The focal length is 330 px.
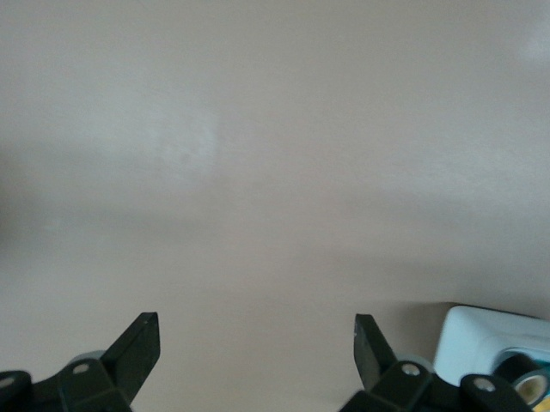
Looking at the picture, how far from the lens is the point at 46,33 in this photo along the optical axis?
0.425m

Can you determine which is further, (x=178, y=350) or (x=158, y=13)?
(x=178, y=350)

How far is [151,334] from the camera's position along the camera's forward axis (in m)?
0.144

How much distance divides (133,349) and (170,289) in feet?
1.123

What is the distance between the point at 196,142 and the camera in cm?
42.7

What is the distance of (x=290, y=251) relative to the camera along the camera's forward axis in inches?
17.10

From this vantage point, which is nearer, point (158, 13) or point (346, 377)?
point (158, 13)

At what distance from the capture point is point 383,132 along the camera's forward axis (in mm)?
412

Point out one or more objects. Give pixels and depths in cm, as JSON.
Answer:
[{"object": "bin", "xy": [480, 339], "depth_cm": 34.9}, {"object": "tape roll", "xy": [526, 371], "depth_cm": 29.2}]

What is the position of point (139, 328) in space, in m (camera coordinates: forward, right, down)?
(0.133, -0.055, 0.048)

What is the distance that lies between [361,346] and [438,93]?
0.368 m

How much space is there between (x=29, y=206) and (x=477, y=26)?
2.022 ft

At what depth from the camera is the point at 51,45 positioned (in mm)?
426

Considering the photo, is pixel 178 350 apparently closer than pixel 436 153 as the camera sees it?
No

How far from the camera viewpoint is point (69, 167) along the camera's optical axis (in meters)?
0.442

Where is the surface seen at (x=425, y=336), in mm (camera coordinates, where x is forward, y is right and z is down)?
(435, 195, 167)

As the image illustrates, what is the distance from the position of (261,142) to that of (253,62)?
3.89 inches

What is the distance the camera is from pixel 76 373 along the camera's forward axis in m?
0.102
